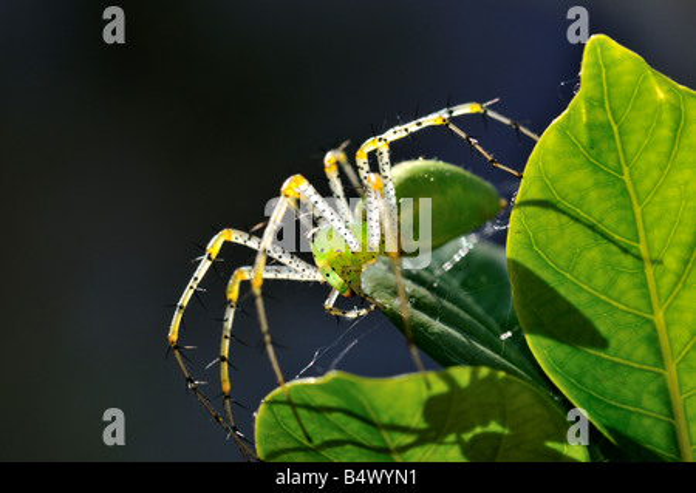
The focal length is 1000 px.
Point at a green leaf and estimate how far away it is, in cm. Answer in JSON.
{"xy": [415, 421], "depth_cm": 7.9}
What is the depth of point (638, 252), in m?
0.084
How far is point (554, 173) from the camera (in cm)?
8.4
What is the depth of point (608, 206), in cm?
8.4
